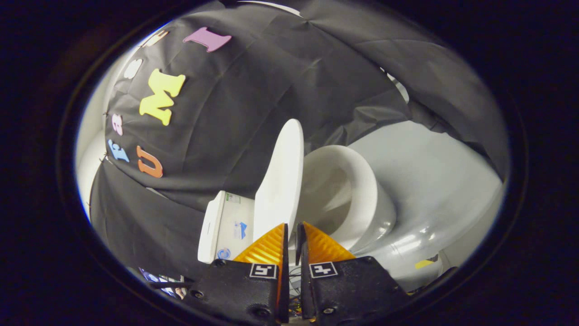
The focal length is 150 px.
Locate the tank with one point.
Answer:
[225,226]

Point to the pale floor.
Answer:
(434,171)

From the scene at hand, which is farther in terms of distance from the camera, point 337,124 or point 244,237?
point 337,124

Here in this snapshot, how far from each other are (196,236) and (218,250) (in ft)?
3.74

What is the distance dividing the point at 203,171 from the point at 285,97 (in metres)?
0.95

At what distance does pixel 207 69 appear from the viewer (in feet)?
1.77

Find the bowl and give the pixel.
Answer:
(358, 194)

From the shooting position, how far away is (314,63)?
2.044ft

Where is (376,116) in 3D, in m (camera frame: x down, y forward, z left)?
(-0.391, 0.836, -0.571)

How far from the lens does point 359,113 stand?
890 millimetres

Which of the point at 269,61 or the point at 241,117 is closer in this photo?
the point at 269,61

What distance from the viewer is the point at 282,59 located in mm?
603

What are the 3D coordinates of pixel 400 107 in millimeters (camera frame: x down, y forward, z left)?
(-459, 712, -733)

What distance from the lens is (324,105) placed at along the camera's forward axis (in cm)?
85.6

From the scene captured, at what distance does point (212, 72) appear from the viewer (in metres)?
0.57

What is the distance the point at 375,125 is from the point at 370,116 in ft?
0.26

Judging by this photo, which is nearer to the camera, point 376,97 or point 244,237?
point 244,237

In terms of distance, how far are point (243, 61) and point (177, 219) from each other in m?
1.67

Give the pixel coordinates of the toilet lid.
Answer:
(282, 176)

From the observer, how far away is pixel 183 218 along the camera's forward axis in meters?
1.09

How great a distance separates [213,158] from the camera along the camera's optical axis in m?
1.01
